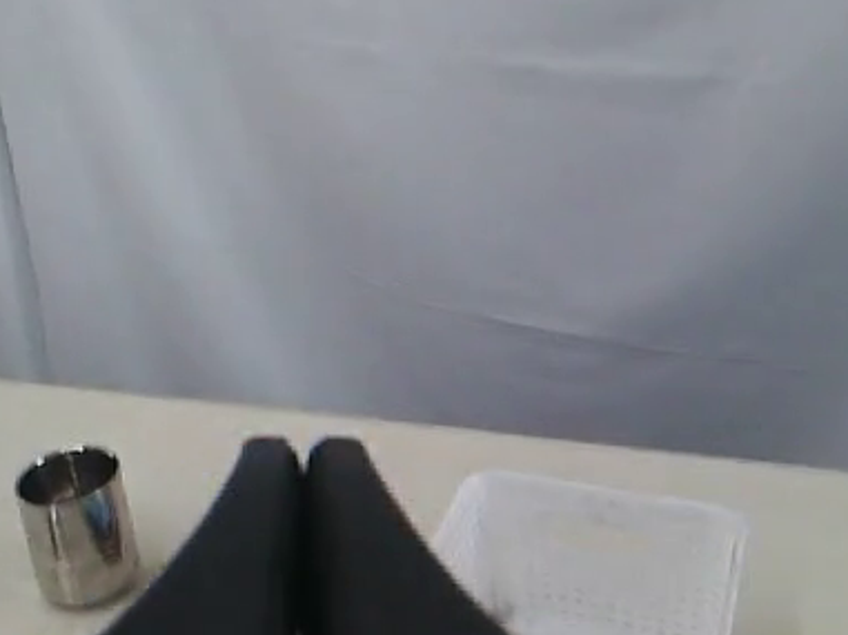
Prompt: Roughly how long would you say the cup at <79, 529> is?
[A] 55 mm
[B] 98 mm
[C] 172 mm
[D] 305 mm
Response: B

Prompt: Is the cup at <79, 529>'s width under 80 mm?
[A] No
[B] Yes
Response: B

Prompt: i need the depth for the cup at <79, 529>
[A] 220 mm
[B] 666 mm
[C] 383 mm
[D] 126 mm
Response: B

